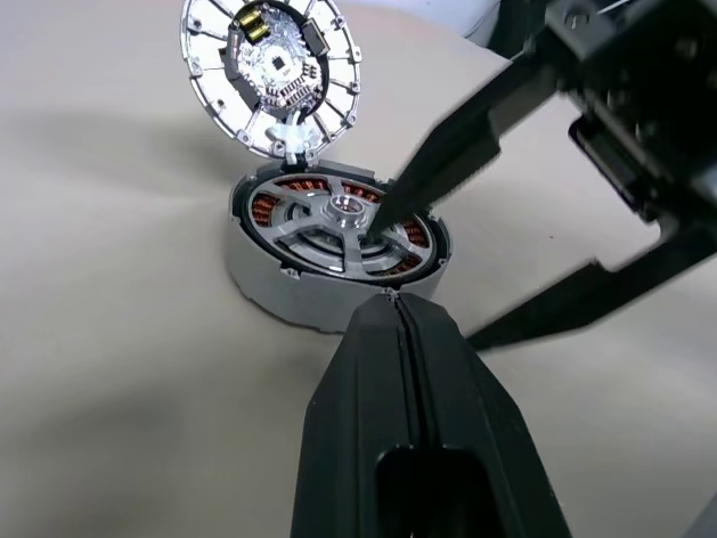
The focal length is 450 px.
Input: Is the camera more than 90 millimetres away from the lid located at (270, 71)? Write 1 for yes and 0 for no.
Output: 1
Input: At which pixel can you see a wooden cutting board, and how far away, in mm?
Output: I don't see any wooden cutting board in this image.
